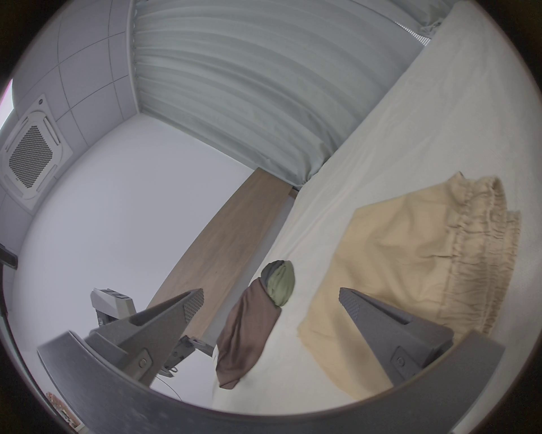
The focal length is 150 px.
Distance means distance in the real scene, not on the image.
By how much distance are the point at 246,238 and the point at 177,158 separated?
3.499 ft

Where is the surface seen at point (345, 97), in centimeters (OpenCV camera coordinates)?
(45.3, -71.8, 65.8)

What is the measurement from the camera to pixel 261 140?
1173 mm

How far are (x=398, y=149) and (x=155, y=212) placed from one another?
4.647ft

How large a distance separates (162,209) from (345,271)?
127.2cm

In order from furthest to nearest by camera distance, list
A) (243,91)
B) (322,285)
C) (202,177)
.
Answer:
(202,177) > (243,91) > (322,285)

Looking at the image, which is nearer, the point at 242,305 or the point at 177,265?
the point at 242,305

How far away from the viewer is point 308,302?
282 mm

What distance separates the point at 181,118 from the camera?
124.4 cm

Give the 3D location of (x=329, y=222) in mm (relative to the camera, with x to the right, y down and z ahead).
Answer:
(178, 14, 417)

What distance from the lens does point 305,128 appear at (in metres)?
0.915

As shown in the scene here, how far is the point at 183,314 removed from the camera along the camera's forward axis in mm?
66

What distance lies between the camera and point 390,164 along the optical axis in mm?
266

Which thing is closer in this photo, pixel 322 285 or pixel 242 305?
pixel 322 285

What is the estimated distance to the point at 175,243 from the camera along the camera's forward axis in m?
0.928

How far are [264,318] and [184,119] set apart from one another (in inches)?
72.24

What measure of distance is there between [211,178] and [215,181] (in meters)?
0.052

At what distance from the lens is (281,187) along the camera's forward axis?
1346 mm

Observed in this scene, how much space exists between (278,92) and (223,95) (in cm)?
48.1

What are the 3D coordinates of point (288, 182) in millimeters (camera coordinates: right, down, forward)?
(171, -334, 1347)

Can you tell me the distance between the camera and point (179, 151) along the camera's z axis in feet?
4.215

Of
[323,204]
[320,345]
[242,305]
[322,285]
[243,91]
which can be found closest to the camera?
[320,345]

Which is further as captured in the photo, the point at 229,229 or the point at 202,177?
the point at 202,177
